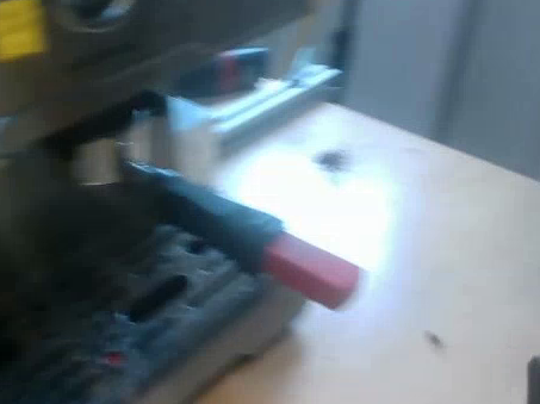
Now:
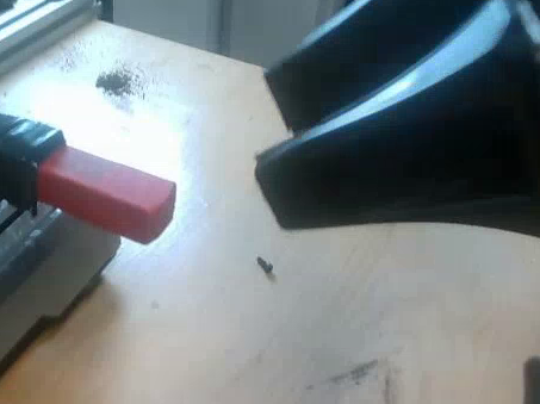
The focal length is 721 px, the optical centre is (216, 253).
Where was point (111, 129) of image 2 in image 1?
[321, 201]
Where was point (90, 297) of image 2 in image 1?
[277, 342]
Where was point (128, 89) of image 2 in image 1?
[340, 167]
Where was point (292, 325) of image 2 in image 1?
[448, 396]
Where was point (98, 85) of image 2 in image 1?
[316, 161]
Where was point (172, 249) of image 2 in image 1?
[354, 313]
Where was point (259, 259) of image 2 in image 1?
[429, 333]
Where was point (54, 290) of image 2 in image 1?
[253, 333]
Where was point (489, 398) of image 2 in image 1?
out of view
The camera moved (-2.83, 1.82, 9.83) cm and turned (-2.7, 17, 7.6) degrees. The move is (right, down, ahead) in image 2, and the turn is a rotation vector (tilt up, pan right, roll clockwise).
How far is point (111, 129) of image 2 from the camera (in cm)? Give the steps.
Match in image 1: (321, 201)
Lens distortion: small
Corrected for the turn = (321, 201) rotated by (2.7, -17, -7.6) degrees = (96, 167)
Shift in y = 167 - 129 = 38 px
Pixels from centre = 167 - 253 = -86 px
Depth = (focal length × move down - pixels from centre × move ahead) / shift = (721 × 1.82 - (-86) × 9.83) / 38 = (1312.22 - (-845.38)) / 38 = 2157.6 / 38 = 56.8 cm
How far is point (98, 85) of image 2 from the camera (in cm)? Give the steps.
Match in image 1: (316, 161)
Lens distortion: small
Corrected for the turn = (316, 161) rotated by (2.7, -17, -7.6) degrees = (85, 127)
Shift in y = 127 - 85 = 42 px
Pixels from centre = 127 - 253 = -126 px
Depth = (focal length × move down - pixels from centre × move ahead) / shift = (721 × 1.82 - (-126) × 9.83) / 42 = (1312.22 - (-1238.58)) / 42 = 2550.8 / 42 = 60.7 cm
